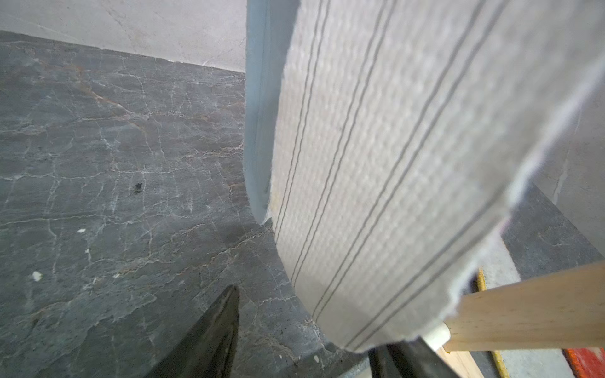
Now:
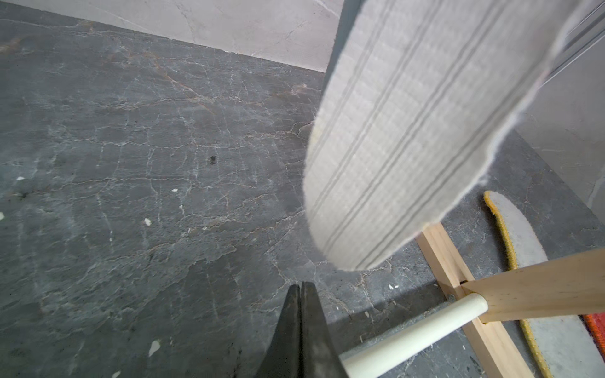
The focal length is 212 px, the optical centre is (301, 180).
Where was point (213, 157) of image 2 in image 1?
[138, 184]
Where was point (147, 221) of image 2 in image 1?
[37, 275]
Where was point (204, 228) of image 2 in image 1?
[116, 275]
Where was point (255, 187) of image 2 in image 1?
[189, 217]
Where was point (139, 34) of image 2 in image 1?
[60, 44]
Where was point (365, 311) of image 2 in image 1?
[314, 355]
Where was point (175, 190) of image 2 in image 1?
[82, 230]
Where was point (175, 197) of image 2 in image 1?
[81, 239]
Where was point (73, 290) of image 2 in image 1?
out of view
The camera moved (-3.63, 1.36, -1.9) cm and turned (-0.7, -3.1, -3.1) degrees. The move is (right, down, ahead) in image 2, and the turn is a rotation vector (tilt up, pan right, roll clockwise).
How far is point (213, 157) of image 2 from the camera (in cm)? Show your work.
Match in image 1: (138, 184)
Lens distortion: small
With the camera's turn undone = (138, 184) rotated by (0.7, 3.1, 3.1) degrees = (156, 173)
Disparity in x = 156 - 213 = -57 px
Pixels from centre = 156 - 301 = -145 px
Depth = (focal length × move right - pixels from centre × move ahead) / disparity = (212 × (-3.63) - (-145) × (-1.9)) / (-57) = (-769.56 - 275.5) / (-57) = -1045.06 / (-57) = 18.3 cm
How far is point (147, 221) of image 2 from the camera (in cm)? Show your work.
Match in image 1: (37, 275)
Lens distortion: small
With the camera's turn undone = (37, 275) rotated by (0.7, 3.1, 3.1) degrees = (61, 253)
Disparity in x = 61 - 147 = -86 px
Pixels from centre = 61 - 301 = -240 px
Depth = (focal length × move right - pixels from centre × move ahead) / disparity = (212 × (-3.63) - (-240) × (-1.9)) / (-86) = (-769.56 - 456) / (-86) = -1225.56 / (-86) = 14.3 cm
